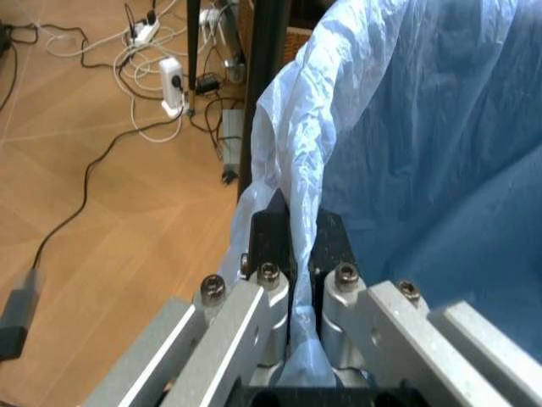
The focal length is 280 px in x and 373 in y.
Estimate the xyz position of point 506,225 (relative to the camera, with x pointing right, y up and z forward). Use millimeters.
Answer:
(152, -10, 176)

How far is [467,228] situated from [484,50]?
8.7cm

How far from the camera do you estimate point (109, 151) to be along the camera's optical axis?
1.01 meters

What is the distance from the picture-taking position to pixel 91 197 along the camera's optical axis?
901 mm

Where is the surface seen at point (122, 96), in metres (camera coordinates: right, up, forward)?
(-0.645, 0.356, 1.188)

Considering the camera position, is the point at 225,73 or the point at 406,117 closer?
the point at 406,117

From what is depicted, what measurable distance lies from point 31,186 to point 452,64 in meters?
1.16

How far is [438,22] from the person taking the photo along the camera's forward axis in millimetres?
141

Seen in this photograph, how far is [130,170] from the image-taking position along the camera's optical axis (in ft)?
3.21

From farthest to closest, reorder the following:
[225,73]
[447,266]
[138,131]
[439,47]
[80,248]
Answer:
1. [225,73]
2. [138,131]
3. [80,248]
4. [447,266]
5. [439,47]

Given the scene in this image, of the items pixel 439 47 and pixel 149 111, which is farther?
pixel 149 111

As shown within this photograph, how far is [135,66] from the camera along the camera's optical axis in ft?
4.31

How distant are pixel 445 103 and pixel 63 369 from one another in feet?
2.74

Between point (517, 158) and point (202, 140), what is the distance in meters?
1.04

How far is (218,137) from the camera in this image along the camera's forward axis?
3.666 feet

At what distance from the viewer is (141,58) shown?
1.36 metres

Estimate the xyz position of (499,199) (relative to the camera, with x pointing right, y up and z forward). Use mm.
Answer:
(145, 3, 172)

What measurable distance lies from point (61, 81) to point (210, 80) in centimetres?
64.8

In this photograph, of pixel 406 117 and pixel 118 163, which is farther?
pixel 118 163

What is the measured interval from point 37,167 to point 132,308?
57.2 cm

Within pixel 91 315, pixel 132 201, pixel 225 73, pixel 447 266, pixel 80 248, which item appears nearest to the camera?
pixel 447 266

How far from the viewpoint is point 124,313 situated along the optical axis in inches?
28.50

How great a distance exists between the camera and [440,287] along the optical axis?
0.678 feet
